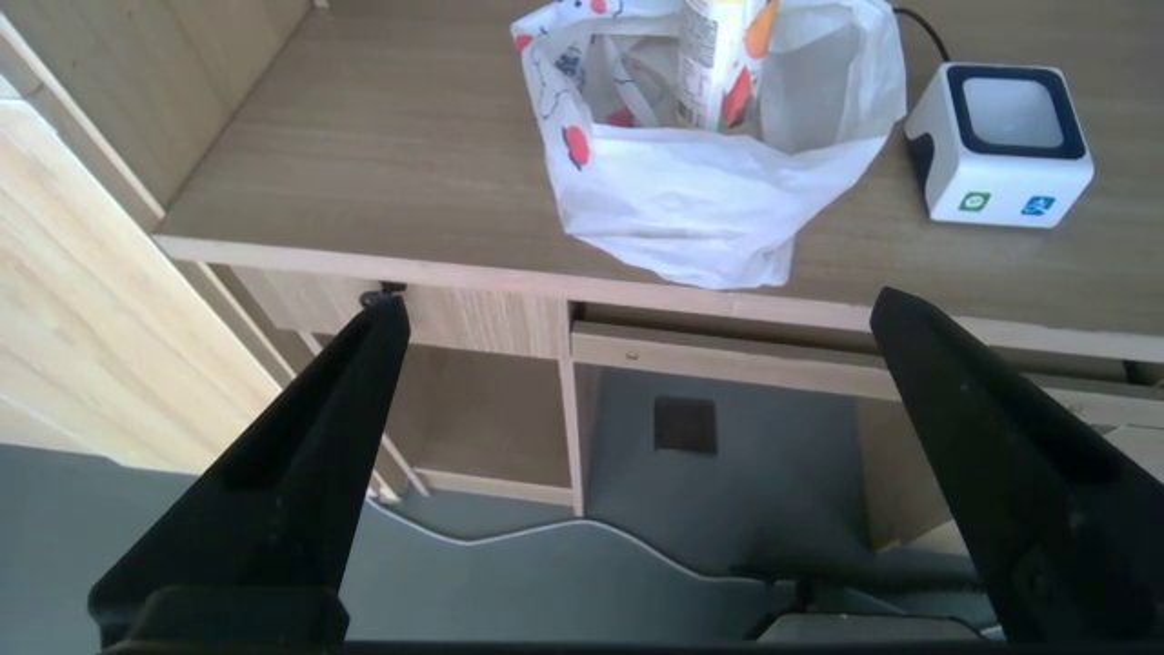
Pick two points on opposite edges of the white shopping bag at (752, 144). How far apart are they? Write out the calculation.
Actual size ≈ 22.9 cm
Opposite edges: (544, 144), (883, 144)
Size in the image = 883 − 544 = 339 px
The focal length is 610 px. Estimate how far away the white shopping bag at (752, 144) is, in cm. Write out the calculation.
Distance = focal length × actual size / size in the image = 610 × 22.9 / 339 = 41.2 cm
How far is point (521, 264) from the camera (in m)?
0.437
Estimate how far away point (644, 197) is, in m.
0.386
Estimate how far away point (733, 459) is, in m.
1.101
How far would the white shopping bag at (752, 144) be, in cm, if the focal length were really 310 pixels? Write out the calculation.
Distance = focal length × actual size / size in the image = 310 × 22.9 / 339 = 20.9 cm
